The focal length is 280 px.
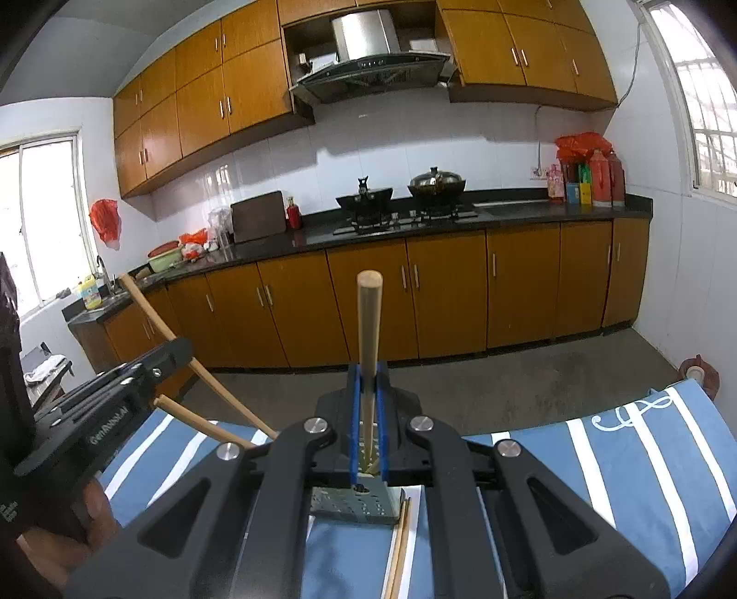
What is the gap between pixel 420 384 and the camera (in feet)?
4.58

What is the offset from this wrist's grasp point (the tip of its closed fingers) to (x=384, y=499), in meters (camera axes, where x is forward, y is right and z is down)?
(0.104, 0.016, 0.163)

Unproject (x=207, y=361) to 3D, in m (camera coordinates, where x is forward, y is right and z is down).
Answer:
(1.729, -1.117, 0.429)

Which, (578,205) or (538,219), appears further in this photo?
(578,205)

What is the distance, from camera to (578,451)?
0.28 metres

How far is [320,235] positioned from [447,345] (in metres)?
0.90

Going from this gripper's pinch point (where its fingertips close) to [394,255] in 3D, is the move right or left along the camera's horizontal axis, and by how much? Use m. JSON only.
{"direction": "right", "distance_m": 0.128}

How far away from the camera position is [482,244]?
4.003 feet

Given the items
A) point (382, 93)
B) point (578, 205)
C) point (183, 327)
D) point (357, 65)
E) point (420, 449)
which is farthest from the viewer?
point (183, 327)

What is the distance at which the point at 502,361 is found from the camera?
1.41 m

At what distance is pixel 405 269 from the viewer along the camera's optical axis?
4.310 feet

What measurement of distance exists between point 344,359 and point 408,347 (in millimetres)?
365

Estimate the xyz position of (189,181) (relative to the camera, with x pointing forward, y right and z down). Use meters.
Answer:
(1.795, -1.419, -0.954)

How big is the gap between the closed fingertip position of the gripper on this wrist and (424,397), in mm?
1280

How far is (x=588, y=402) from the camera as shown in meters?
0.96

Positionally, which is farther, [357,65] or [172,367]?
[357,65]

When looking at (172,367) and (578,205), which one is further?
(578,205)

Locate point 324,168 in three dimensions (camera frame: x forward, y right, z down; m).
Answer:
(1.680, -0.272, -0.855)

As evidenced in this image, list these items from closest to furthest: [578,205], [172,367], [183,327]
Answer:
[172,367], [578,205], [183,327]

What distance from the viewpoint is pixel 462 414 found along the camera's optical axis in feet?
3.77

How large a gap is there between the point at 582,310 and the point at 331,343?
4.775 ft

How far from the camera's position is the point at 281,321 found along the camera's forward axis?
1505 mm

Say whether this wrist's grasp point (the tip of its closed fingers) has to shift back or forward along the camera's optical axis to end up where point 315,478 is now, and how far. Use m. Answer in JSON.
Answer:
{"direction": "back", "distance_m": 0.067}

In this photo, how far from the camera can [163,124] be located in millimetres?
1263

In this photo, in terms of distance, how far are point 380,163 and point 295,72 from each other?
80.9cm

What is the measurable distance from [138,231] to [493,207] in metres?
2.66

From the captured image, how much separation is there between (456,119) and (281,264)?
4.531ft
